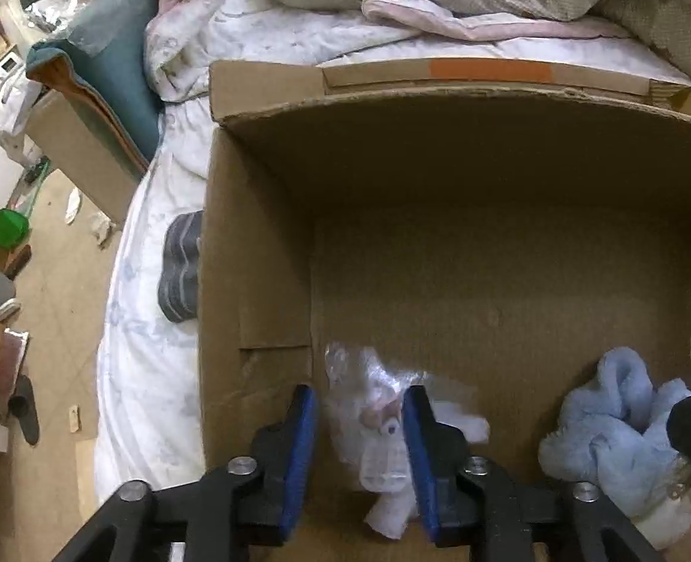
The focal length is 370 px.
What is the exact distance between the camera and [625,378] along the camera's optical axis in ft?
0.471

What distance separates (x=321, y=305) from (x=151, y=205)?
0.264 m

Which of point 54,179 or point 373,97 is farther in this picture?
point 54,179

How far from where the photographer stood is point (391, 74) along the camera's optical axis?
257mm

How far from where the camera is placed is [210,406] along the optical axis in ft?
0.364

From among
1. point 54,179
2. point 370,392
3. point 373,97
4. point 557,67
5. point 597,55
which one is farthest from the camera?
point 54,179

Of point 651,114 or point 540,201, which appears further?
point 540,201

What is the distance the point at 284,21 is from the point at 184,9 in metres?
0.217

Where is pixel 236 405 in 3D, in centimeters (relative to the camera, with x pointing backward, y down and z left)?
(-12.6, 4.5, 4.0)

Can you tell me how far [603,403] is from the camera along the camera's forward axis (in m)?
0.141

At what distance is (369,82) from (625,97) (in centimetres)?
22.0

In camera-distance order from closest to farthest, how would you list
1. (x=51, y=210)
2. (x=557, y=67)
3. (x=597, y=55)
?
(x=557, y=67), (x=597, y=55), (x=51, y=210)

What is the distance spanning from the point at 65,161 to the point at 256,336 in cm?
84.2

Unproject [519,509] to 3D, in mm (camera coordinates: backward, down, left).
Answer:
(-58, 46, -35)

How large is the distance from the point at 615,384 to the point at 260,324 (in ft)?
0.573

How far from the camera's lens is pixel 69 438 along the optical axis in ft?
2.542

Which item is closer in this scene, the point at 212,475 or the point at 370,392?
the point at 212,475

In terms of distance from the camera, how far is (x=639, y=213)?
0.565ft

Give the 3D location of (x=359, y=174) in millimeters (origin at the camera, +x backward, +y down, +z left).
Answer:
(-167, -50, -6)

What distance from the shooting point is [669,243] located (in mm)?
165

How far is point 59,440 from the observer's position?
0.777 m

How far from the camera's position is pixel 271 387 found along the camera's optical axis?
0.516 ft

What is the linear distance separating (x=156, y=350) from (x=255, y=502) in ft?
0.759
